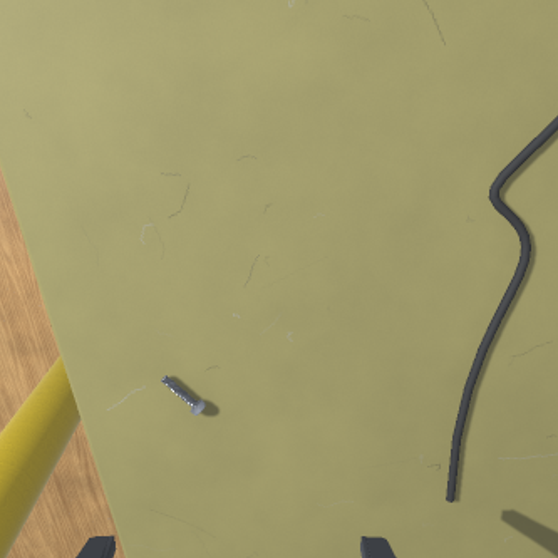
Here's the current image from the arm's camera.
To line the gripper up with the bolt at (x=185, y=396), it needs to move 1.2 inches left.
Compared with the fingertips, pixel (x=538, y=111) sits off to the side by 4.6 inches right.
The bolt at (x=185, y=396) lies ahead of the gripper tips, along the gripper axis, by 5.2 inches.
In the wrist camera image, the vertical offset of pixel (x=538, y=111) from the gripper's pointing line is 3.9 inches up.
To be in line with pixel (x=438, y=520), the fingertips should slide 3.7 inches right.
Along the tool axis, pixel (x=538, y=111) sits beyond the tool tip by 5.7 inches.
